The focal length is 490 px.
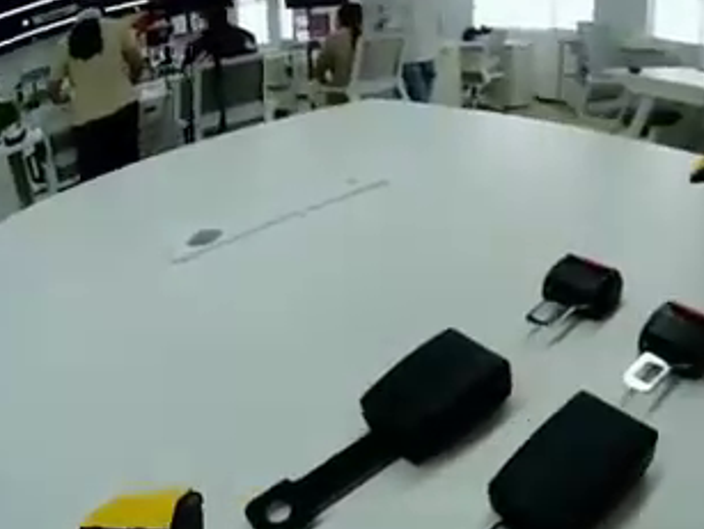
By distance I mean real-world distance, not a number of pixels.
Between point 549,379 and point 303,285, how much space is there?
0.751 ft

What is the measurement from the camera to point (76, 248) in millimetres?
610

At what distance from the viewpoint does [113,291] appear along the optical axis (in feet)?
1.561

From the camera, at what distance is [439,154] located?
2.392 ft

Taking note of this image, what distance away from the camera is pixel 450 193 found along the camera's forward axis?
58.0 cm

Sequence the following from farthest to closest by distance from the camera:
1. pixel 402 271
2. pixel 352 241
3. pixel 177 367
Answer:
pixel 352 241 → pixel 402 271 → pixel 177 367

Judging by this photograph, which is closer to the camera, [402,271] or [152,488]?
[152,488]

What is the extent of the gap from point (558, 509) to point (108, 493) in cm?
25.4

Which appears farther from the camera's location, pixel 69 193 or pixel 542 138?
pixel 69 193

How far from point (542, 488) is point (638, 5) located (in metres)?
4.785

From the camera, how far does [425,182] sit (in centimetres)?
62.2

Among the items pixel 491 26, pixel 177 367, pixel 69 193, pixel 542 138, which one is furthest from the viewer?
pixel 491 26

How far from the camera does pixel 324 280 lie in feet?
1.421

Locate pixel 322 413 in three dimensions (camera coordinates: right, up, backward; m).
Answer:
(-0.021, -0.091, -0.290)

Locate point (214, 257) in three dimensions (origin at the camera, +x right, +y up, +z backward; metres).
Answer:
(-0.150, 0.007, -0.512)

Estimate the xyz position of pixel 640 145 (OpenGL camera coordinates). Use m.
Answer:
(0.482, 0.209, -0.700)

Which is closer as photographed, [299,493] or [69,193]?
[299,493]

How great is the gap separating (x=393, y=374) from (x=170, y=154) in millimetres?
914

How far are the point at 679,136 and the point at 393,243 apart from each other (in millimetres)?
2377

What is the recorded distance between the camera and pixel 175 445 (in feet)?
0.922

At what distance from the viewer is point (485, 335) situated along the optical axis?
33.0 centimetres

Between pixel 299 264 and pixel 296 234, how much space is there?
71mm

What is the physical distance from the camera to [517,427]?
253mm
